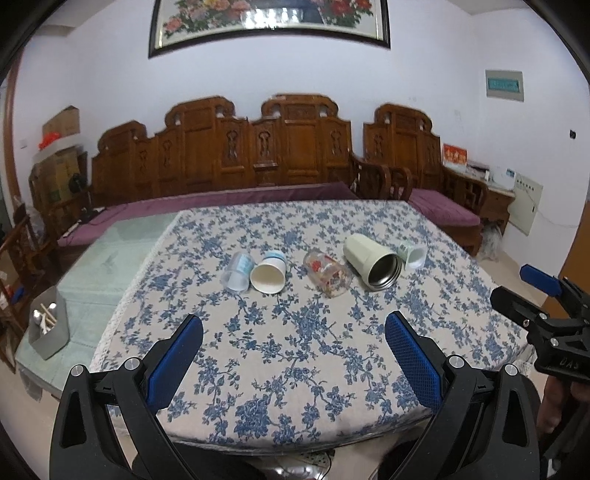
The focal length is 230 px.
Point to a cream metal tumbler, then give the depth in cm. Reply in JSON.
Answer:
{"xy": [371, 261], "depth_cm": 42.7}

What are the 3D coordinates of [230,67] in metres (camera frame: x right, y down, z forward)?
(-0.443, -1.265, 1.131)

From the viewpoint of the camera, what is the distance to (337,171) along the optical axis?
58.29 inches

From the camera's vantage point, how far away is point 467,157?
4.830 ft

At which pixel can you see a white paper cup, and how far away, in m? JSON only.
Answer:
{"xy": [269, 277], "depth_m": 0.448}

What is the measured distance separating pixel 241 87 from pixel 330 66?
643 millimetres

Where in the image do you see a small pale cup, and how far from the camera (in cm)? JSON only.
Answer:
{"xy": [414, 254], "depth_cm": 50.8}

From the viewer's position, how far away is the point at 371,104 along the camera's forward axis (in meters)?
1.336

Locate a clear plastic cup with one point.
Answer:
(238, 271)

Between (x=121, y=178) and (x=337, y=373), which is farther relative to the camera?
(x=121, y=178)

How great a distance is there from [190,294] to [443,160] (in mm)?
1982

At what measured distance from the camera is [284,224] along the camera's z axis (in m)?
0.727

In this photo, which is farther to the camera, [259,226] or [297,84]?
[297,84]

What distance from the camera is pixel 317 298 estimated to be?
0.447 meters

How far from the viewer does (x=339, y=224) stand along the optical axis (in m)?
0.727

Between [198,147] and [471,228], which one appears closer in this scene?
[471,228]

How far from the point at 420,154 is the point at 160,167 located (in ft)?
6.420

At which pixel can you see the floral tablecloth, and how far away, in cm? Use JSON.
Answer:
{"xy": [295, 351], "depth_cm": 34.0}

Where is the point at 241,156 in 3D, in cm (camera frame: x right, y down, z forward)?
(-35.7, -63.4, 139.8)

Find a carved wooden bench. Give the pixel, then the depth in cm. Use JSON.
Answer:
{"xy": [258, 155], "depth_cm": 140.8}

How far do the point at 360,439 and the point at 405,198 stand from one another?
1062mm

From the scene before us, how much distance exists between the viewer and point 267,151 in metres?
1.404

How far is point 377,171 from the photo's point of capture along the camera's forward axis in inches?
41.06
